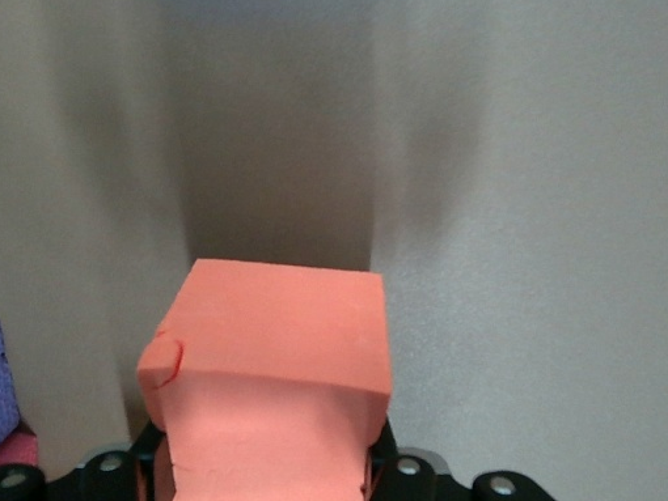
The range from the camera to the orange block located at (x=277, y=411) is 12 cm.
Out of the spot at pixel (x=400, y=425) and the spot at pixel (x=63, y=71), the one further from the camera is the spot at pixel (x=400, y=425).
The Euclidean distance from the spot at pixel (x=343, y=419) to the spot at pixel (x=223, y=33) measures 13 cm.
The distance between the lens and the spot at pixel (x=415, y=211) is 18 cm.
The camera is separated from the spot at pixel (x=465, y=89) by 17 cm.
